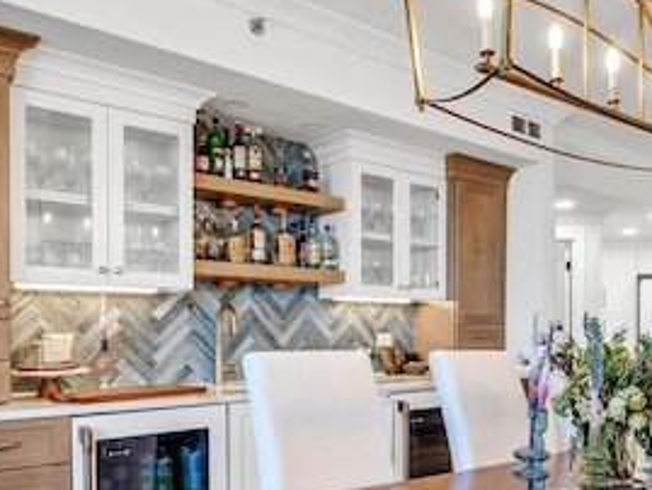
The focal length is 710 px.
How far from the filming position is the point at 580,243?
7.02m

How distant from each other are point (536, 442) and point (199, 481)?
72.4 inches

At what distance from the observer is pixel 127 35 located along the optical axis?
9.64ft

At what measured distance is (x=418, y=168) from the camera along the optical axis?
4201 millimetres

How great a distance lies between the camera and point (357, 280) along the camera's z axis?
3905 millimetres

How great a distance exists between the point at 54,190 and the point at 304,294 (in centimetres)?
144

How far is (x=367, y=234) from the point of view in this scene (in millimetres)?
4030

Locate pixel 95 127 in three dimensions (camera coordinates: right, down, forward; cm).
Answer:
(-92, -45, 319)

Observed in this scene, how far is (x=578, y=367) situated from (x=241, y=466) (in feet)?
5.84

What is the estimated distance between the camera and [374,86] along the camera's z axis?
366 cm

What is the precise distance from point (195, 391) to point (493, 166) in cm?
232

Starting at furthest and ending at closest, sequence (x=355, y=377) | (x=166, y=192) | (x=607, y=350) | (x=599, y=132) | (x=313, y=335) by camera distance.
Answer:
(x=599, y=132) → (x=313, y=335) → (x=166, y=192) → (x=355, y=377) → (x=607, y=350)

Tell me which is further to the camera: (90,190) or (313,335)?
(313,335)

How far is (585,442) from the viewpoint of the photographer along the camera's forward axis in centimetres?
167

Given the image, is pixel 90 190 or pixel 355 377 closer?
pixel 355 377

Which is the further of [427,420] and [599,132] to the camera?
[599,132]

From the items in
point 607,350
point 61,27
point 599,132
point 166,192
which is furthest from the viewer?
point 599,132

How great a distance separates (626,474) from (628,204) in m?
4.80

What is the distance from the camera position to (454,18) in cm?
344

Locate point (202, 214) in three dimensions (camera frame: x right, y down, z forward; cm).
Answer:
(-59, -12, 373)

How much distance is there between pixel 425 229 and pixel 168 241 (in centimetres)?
158

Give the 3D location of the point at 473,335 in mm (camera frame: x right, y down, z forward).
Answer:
(903, 559, 4212)

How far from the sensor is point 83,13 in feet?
9.36
